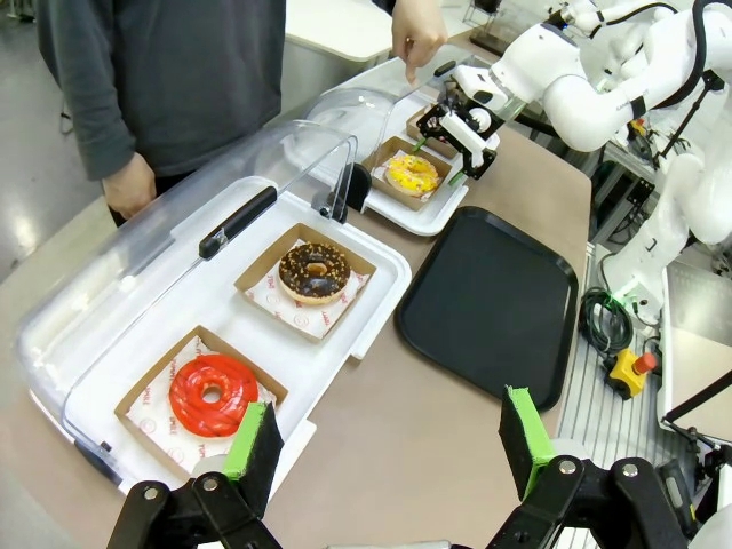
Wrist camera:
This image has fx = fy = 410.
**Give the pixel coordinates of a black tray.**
column 491, row 299

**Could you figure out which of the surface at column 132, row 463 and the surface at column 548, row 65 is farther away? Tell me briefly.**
The surface at column 548, row 65, by depth.

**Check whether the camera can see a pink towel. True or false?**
false

